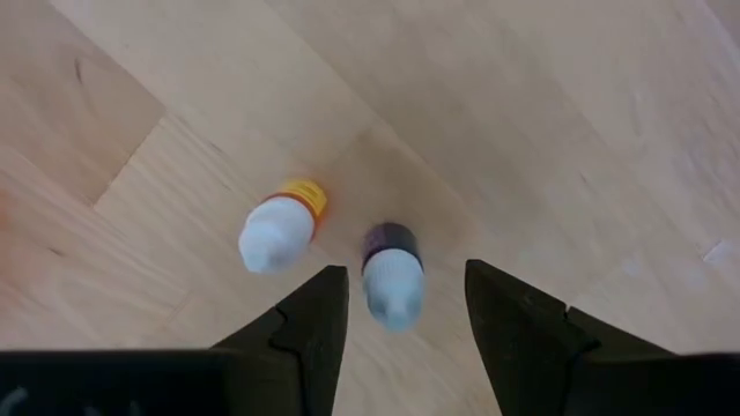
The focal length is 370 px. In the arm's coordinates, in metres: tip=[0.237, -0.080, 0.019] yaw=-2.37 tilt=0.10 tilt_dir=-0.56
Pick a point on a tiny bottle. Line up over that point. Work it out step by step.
Tiny bottle: pixel (281, 224)
Going straight down, the gripper lands at: (408, 273)
Offset right in the picture ≈ -0.033 m
Offset up in the picture ≈ 0.019 m
Picture right, in the arm's axes = (cos(yaw), sin(yaw)) = (cos(-2.37), sin(-2.37)) = (-0.717, -0.697)
Picture up, in the arm's axes = (-sin(yaw), cos(yaw)) = (0.697, -0.717)
Move = offset right × picture right + offset up × picture up = -0.033 × (-0.717, -0.697) + 0.019 × (0.697, -0.717) = (0.037, 0.009) m
New position = tip + move = (0.237, -0.080) + (0.037, 0.009) = (0.274, -0.071) m
Distance to move = √(0.037² + 0.009²) = 0.038 m
Already lined up (within 0.02 m)? 0.038 ≥ 0.02, so no
